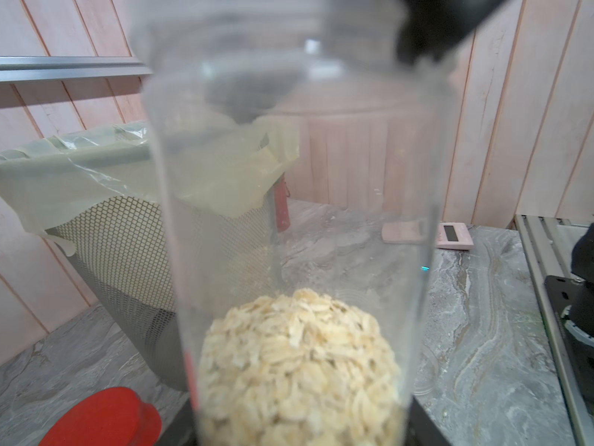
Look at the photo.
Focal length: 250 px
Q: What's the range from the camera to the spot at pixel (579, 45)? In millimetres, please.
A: Roughly 425 millimetres
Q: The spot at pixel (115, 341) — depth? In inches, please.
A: Roughly 16 inches
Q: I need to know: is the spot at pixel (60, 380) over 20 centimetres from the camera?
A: Yes
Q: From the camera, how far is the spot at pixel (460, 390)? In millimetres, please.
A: Roughly 279 millimetres
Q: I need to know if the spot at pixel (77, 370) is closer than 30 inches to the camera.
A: Yes
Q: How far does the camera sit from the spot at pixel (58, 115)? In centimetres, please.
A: Roughly 46 centimetres
